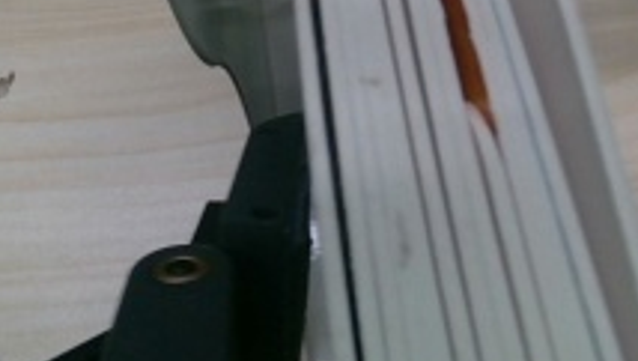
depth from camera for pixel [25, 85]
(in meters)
around 0.208 meters
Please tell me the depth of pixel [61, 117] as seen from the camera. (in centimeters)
around 20.1 centimeters
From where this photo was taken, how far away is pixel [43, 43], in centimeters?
around 21.6 centimeters
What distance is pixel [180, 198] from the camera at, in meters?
around 0.187 meters
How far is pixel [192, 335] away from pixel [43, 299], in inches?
around 4.8 inches
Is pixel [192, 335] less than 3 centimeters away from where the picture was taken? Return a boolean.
false
